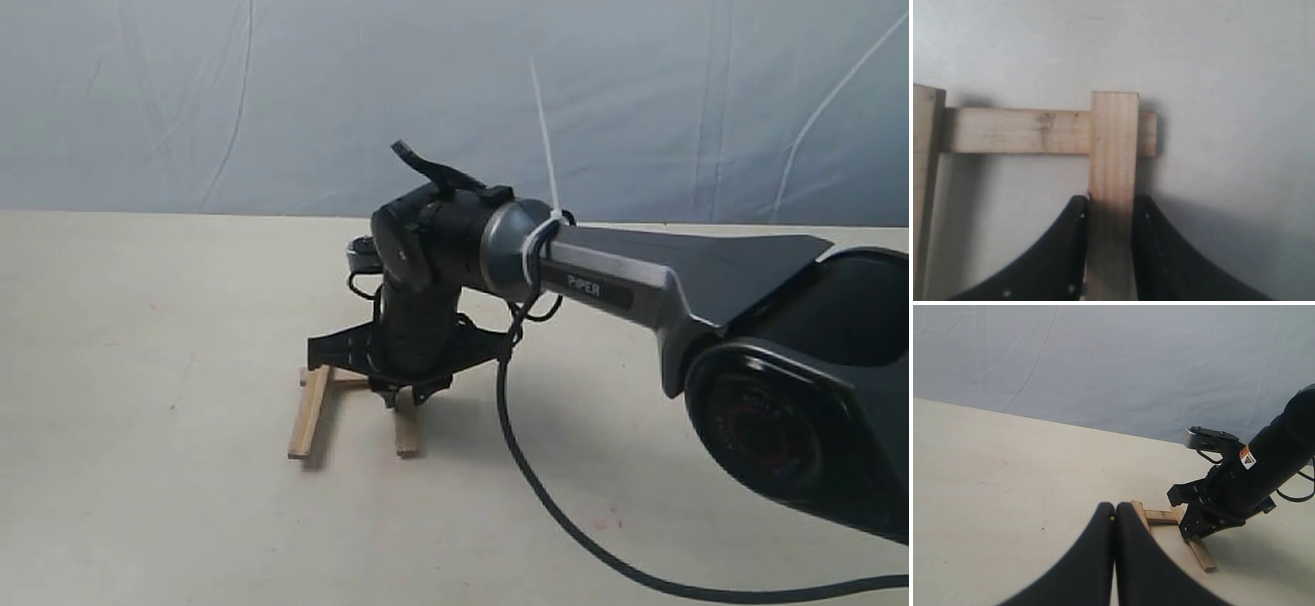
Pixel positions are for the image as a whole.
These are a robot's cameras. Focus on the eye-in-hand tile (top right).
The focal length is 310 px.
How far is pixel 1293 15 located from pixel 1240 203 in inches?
2.98

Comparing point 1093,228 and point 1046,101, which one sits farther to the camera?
point 1046,101

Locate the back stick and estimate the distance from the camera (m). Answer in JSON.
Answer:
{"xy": [1020, 130], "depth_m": 0.110}

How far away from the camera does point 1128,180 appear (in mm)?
105

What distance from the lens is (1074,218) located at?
0.09 meters

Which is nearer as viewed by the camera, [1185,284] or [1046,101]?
[1185,284]

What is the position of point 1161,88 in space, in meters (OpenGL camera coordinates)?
(0.019, 0.020, -0.124)

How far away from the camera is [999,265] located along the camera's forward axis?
0.440 feet

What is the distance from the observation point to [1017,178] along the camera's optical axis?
0.428ft

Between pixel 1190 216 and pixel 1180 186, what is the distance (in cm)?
1.3

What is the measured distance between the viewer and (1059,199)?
0.13m

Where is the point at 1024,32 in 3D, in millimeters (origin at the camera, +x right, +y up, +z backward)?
(-36, 43, -126)

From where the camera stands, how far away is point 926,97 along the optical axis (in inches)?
4.07

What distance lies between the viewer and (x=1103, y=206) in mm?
105

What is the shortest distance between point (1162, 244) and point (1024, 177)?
7.3 cm

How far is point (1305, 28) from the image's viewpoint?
120mm

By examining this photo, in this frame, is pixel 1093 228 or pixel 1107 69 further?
pixel 1107 69

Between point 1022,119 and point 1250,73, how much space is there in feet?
0.29
